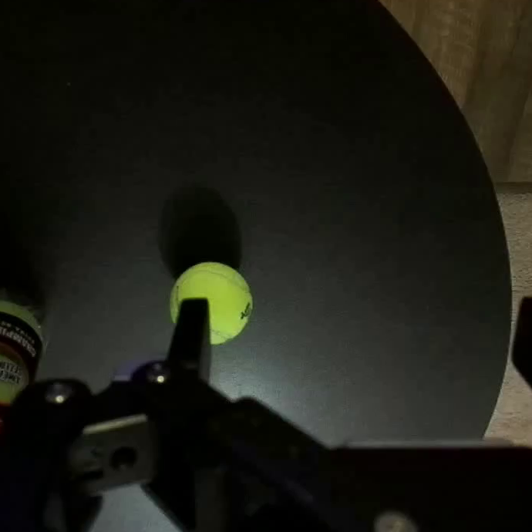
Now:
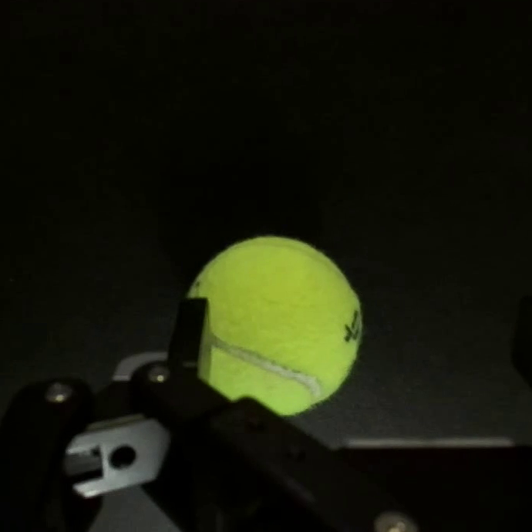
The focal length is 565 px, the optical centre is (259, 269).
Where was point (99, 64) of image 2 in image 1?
[132, 172]
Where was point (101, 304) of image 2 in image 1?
[129, 279]
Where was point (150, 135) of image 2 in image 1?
[157, 205]
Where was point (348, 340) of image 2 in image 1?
[242, 318]
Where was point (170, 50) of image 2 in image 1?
[168, 166]
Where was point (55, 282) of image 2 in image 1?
[106, 269]
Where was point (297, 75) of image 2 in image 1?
[233, 178]
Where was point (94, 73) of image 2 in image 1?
[129, 176]
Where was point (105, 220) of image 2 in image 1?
[132, 243]
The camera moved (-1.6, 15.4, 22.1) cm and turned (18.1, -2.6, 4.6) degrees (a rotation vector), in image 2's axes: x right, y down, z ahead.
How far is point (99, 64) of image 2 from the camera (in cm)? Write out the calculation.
Same point in image 1: (132, 172)
Lens distortion: small
With the camera's turn undone = (132, 172) rotated by (-18.1, 2.6, -4.6) degrees = (159, 361)
Parallax in y = 361 - 64 = 297 px
Pixels from centre = 361 - 269 = 92 px
Depth = (focal length * move down - pixels from centre * move ahead) / parallax = (565 * 15.4 - 92 * 22.1) / 297 = (8701 - 2033.2) / 297 = 6667.8 / 297 = 22.5 cm
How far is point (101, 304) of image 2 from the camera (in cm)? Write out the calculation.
Same point in image 1: (129, 279)
Lens distortion: small
With the camera's turn undone = (129, 279) rotated by (-18.1, 2.6, -4.6) degrees = (158, 474)
Parallax in y = 474 - 304 = 170 px
Pixels from centre = 474 - 269 = 205 px
Depth = (focal length * move down - pixels from centre * move ahead) / parallax = (565 * 15.4 - 205 * 22.1) / 170 = (8701 - 4530.5) / 170 = 4170.5 / 170 = 24.5 cm
